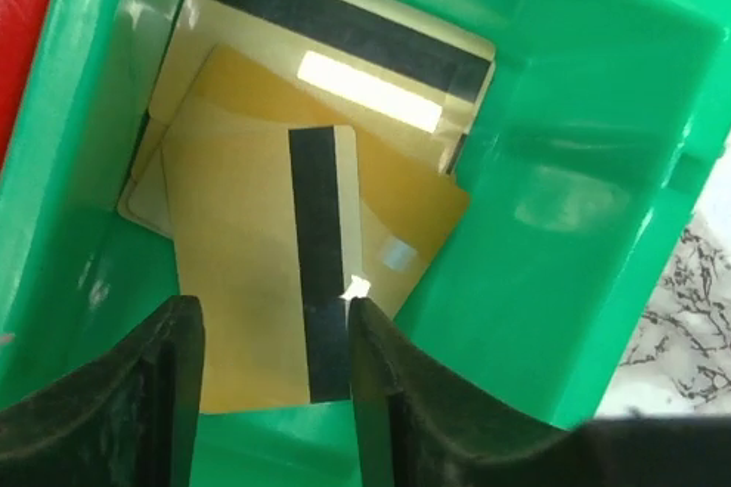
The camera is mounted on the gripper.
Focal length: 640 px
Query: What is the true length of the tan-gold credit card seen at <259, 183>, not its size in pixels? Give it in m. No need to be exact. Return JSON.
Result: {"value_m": 0.08}
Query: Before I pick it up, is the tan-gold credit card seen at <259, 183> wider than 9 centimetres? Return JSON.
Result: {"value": false}
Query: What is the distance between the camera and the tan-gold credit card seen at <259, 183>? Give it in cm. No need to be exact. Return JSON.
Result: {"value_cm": 18}
